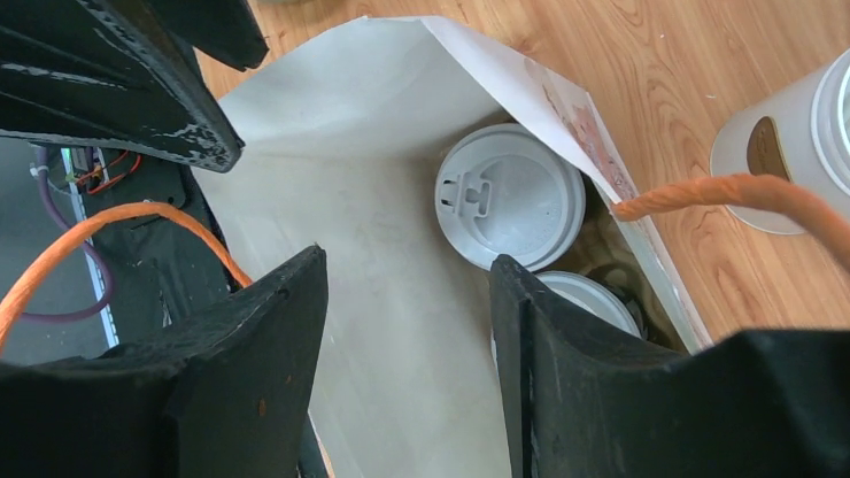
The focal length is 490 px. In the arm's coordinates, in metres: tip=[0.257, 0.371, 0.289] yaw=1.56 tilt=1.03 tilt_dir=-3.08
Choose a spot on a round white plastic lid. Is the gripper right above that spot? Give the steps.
Round white plastic lid: at (508, 185)
Going straight down, the gripper lands at: (461, 268)
Error right in the image ≈ 0.036 m
Error up in the image ≈ 0.043 m
Image right, in the arm's axes = (cos(yaw), sin(yaw)) = (cos(1.56), sin(1.56)) = (0.011, 1.000)
Image up, in the arm's axes = (-sin(yaw), cos(yaw)) = (-1.000, 0.011)
Move = error right × image right + error up × image up = 0.036 × (0.011, 1.000) + 0.043 × (-1.000, 0.011) = (-0.043, 0.036) m
Target = tip + move = (0.257, 0.371) + (-0.043, 0.036) = (0.214, 0.407) m
Length of the move = √((-0.043)² + 0.036²) = 0.056 m
Lined up (within 0.02 m)? 0.056 ≥ 0.02, so no
